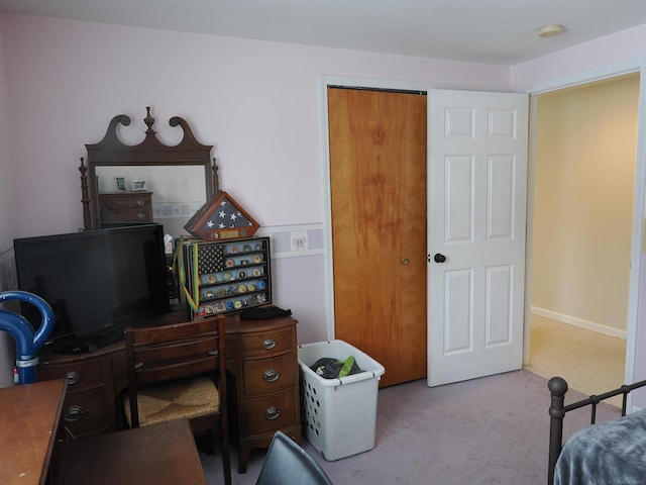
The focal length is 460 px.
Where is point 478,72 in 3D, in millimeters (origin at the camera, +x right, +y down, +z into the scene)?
(1136, -1239, 3379)

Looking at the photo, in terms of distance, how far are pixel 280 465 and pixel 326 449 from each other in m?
1.44

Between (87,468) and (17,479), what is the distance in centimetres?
47

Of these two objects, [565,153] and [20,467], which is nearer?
[20,467]

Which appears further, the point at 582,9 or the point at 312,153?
the point at 312,153

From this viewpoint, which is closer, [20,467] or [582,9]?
[20,467]

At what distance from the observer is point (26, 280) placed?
6.03 feet

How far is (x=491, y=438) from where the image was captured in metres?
2.59

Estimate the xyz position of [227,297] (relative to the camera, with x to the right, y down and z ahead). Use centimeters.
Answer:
(-53, 30, 256)

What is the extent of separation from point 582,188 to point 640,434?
3.49 m

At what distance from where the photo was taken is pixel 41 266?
6.20ft

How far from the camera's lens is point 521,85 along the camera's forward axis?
134 inches

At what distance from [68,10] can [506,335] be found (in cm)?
336

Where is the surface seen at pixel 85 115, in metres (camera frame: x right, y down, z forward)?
(-1.21, -0.65, 2.37)

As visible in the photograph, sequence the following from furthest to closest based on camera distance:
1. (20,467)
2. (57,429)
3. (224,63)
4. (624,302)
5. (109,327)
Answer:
1. (624,302)
2. (224,63)
3. (109,327)
4. (57,429)
5. (20,467)

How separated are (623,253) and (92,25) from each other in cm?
438

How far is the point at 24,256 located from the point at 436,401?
8.11 feet

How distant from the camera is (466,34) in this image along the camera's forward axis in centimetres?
270

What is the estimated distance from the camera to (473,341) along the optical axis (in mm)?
3320

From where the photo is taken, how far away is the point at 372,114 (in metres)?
3.03

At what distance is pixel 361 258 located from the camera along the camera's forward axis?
3.09 metres

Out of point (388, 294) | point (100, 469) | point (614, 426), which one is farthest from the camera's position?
point (388, 294)

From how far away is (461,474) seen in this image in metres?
2.28
